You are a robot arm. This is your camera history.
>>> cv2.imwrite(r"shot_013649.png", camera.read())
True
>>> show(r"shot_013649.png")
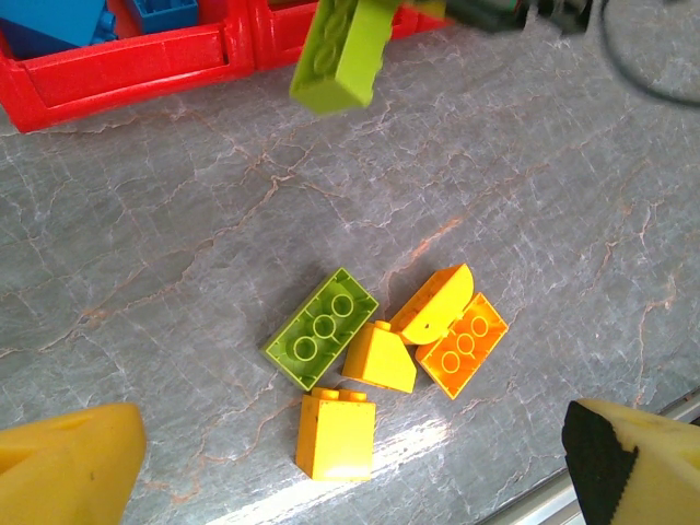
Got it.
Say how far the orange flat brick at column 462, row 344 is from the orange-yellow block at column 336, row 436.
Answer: 10 cm
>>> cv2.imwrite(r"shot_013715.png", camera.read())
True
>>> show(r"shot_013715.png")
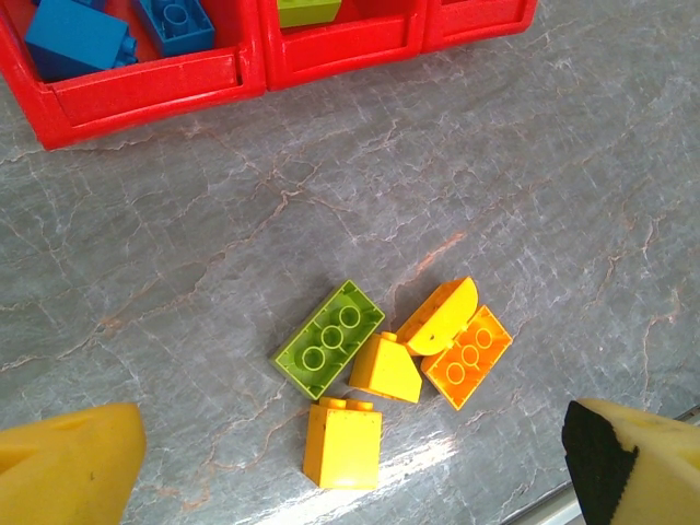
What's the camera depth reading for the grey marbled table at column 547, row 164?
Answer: 37 cm
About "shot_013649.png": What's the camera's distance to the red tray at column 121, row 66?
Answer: 20 cm
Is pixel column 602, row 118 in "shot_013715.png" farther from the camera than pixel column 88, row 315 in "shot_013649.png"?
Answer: yes
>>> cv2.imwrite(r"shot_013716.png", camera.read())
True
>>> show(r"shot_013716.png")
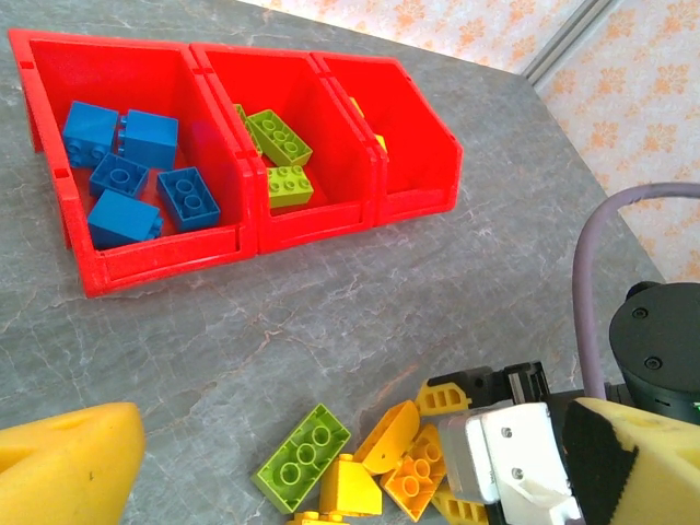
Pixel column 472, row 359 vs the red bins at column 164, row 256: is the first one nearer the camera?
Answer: no
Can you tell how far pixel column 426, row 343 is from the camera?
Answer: 40 cm
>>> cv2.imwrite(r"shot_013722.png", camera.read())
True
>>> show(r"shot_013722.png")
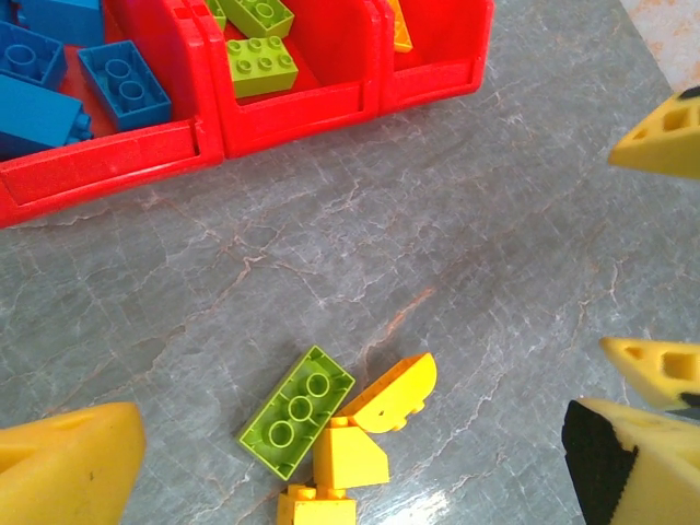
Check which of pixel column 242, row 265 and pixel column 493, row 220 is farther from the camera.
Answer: pixel column 493, row 220
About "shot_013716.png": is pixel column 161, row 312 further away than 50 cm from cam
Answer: no
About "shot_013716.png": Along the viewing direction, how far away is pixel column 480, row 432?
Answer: 23 cm
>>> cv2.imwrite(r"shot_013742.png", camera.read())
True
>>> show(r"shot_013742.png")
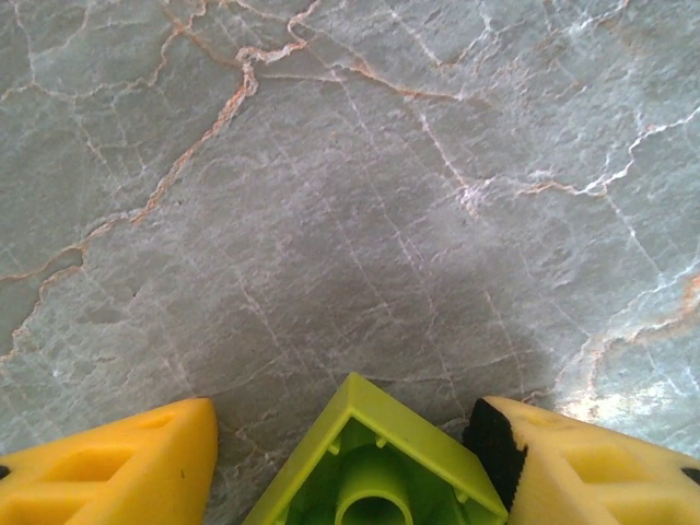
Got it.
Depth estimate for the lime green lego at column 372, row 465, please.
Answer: 7 cm
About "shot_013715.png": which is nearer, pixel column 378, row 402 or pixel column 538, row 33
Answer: pixel column 378, row 402
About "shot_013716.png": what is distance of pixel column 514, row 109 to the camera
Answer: 75 cm
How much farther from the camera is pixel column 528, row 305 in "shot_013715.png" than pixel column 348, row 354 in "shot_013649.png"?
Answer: 8 cm
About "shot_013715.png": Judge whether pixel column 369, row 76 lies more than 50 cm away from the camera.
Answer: no
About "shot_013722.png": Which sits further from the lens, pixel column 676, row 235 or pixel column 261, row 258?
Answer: pixel column 676, row 235
